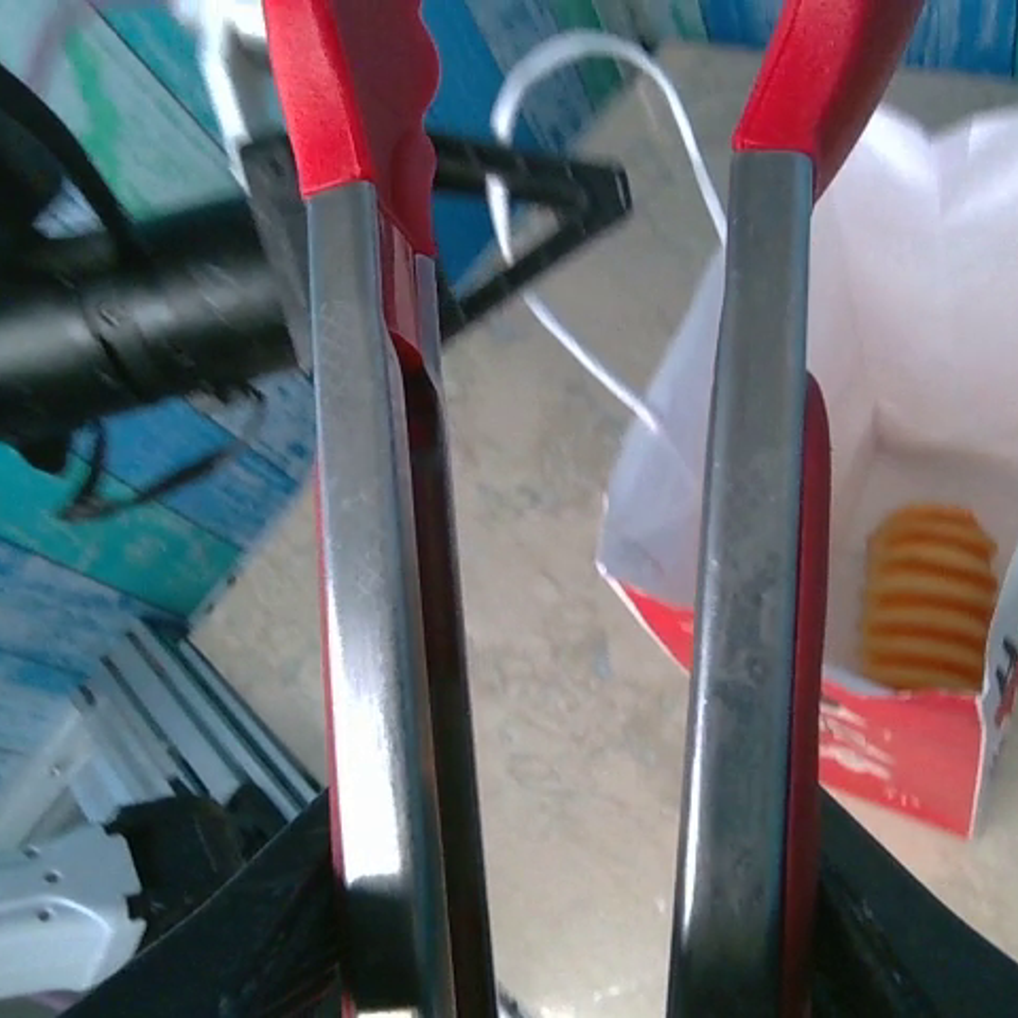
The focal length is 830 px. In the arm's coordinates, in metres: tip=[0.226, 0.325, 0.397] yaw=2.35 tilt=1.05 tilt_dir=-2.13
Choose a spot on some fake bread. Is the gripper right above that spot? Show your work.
Fake bread: pixel (932, 584)
Going straight down, the gripper lands at: (570, 787)
Error right in the picture ≈ 0.058 m
Error up in the picture ≈ 0.155 m
Picture right, in the arm's axes = (cos(yaw), sin(yaw)) = (cos(2.35), sin(2.35)) = (-0.703, 0.711)
Picture up, in the arm's axes = (-sin(yaw), cos(yaw)) = (-0.711, -0.703)
Move = error right × picture right + error up × picture up = 0.058 × (-0.703, 0.711) + 0.155 × (-0.711, -0.703) = (-0.151, -0.068) m
Target = tip + move = (0.226, 0.325) + (-0.151, -0.068) = (0.075, 0.257) m
Length of the move = √((-0.151)² + (-0.068)²) = 0.166 m
Lined up (within 0.02 m)? 0.166 ≥ 0.02, so no
